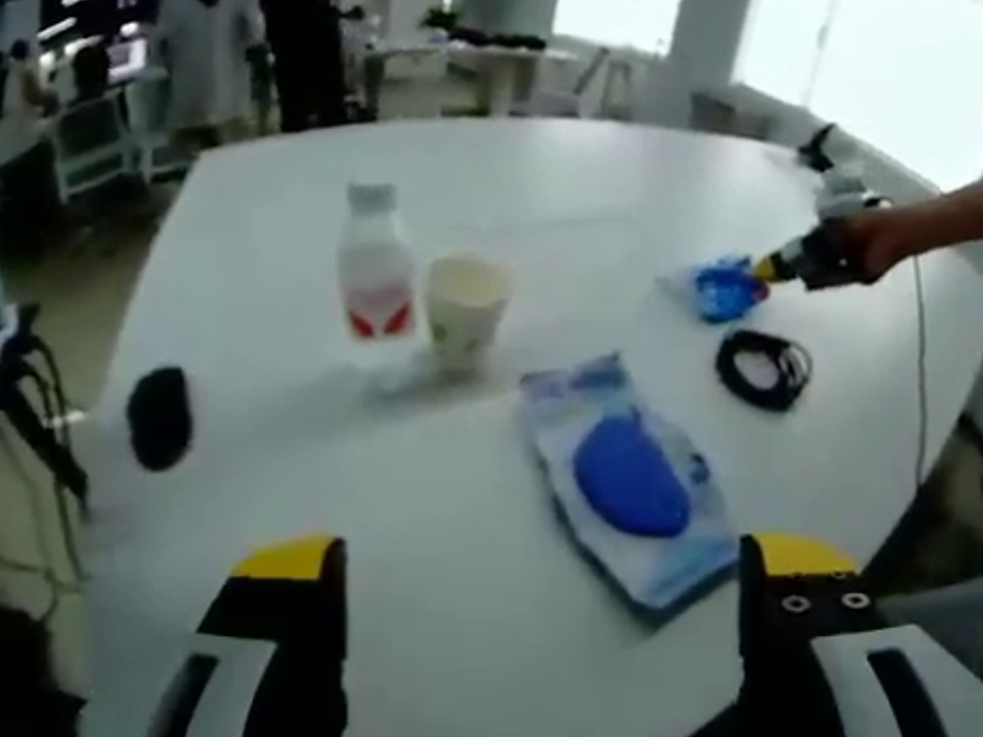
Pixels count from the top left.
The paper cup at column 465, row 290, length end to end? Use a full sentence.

Physically, the paper cup at column 465, row 290 is about 102 mm in length.

